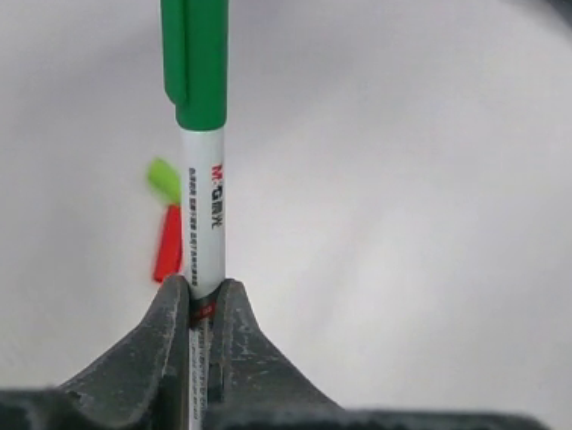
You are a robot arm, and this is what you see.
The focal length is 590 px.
how far away is the green cap located at (194, 9) from the camera in this shot
(a) 11 centimetres
(b) 7 centimetres
(c) 4 centimetres
(d) 3 centimetres
Answer: (a)
what's the real distance the green pen located at (203, 199) to the point at (537, 296)
(a) 33 centimetres
(b) 16 centimetres
Answer: (a)
What's the camera depth reading for the point at (291, 318)?
(a) 32 centimetres
(b) 20 centimetres
Answer: (a)
Does the green pen located at (203, 199) or the point at (242, 70) sit farther from the camera?
(a) the point at (242, 70)
(b) the green pen located at (203, 199)
Answer: (a)
How far back from the lens is the point at (356, 103)?
(a) 41 centimetres
(b) 83 centimetres
(c) 168 centimetres
Answer: (a)
What's the z-distance of the point at (537, 296) from the camera?
(a) 40 centimetres
(b) 20 centimetres
(c) 10 centimetres
(d) 79 centimetres
Answer: (a)
More than 50 centimetres between the camera and the point at (164, 135)?
(a) Yes
(b) No
Answer: (b)
Tell me the distance from the viewpoint to the point at (53, 129).
(a) 31 centimetres
(b) 47 centimetres
(c) 72 centimetres
Answer: (a)
